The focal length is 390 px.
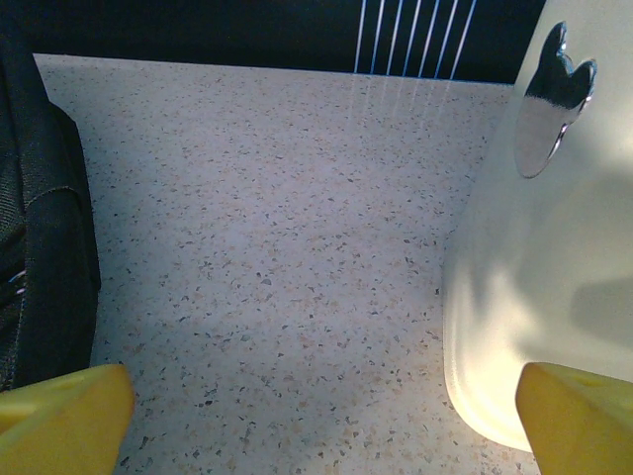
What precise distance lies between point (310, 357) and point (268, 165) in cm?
15.5

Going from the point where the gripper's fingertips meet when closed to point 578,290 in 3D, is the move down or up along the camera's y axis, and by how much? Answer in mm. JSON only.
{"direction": "up", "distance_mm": 21}

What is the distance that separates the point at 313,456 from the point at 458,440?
6.2cm

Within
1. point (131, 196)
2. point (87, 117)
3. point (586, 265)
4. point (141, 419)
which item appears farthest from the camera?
point (87, 117)

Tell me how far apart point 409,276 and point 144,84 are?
310 millimetres

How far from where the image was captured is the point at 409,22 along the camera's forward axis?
408 millimetres

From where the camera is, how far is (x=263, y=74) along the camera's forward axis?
39.6 centimetres

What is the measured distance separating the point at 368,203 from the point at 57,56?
0.369 m

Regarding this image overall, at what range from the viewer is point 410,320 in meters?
0.202

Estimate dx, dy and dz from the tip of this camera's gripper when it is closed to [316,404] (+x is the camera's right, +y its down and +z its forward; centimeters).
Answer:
(-0.2, 3.7, 7.6)

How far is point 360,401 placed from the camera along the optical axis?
0.562 feet

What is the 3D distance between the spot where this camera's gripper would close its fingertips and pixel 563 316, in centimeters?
7.6

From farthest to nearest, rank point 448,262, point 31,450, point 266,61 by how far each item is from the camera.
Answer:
point 266,61 > point 448,262 > point 31,450

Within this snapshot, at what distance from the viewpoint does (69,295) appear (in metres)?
0.138

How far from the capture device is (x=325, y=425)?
16.3cm

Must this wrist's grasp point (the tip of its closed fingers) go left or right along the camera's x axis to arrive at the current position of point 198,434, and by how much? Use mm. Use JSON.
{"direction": "left", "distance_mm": 50}

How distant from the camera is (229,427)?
0.160 m

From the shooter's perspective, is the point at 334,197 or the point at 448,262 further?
the point at 334,197

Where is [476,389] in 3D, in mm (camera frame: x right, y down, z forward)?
(67, 62, 162)

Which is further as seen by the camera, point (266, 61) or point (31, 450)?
point (266, 61)

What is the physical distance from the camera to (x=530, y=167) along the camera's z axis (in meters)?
0.127

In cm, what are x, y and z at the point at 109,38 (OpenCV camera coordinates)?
(-22.7, -22.1, 41.6)

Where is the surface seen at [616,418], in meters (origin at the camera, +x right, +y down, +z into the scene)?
(0.050, 0.030, 0.065)

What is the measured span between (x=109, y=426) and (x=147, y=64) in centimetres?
40.5

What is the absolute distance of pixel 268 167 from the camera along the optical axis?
0.939 feet

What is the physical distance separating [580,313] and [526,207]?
1.44 inches

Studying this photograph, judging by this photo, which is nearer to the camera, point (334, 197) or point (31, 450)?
point (31, 450)
